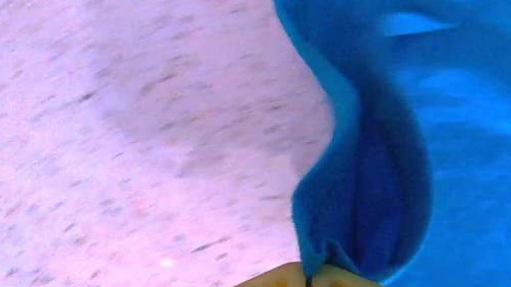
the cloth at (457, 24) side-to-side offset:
2 inches right
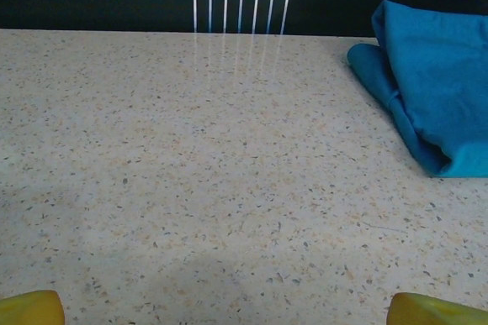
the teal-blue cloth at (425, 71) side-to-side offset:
7 inches right
